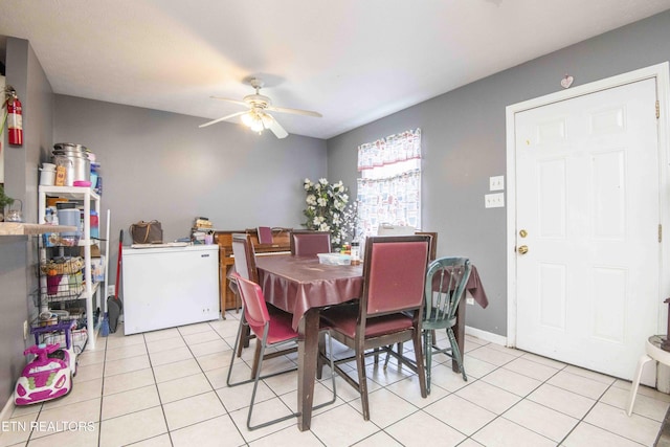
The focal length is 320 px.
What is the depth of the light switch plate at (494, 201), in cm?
308.2
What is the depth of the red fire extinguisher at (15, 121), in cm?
228.1
